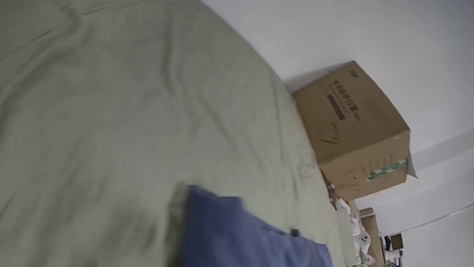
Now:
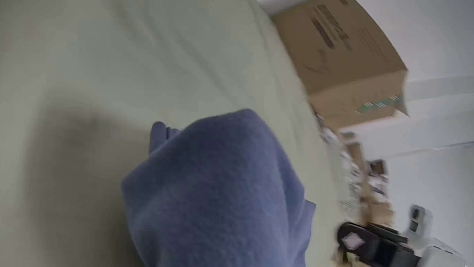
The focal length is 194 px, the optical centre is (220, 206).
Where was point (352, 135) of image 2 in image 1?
[369, 211]
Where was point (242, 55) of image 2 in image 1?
[250, 115]
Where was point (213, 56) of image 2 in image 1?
[223, 110]
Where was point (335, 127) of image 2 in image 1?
[348, 198]
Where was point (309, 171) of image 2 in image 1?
[306, 219]
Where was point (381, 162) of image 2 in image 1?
[399, 236]
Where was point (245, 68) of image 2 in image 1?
[250, 124]
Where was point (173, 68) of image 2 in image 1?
[192, 110]
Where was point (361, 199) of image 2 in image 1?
out of view
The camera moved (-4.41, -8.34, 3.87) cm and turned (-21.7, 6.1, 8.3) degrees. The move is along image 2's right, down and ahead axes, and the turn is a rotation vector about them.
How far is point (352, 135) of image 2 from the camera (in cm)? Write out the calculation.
Same point in image 1: (369, 211)
Lens distortion: too large to triangulate
Depth by eye ~ 218.8 cm
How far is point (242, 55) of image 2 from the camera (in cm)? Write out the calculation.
Same point in image 1: (250, 115)
Lens distortion: too large to triangulate
Depth by eye ~ 23.4 cm
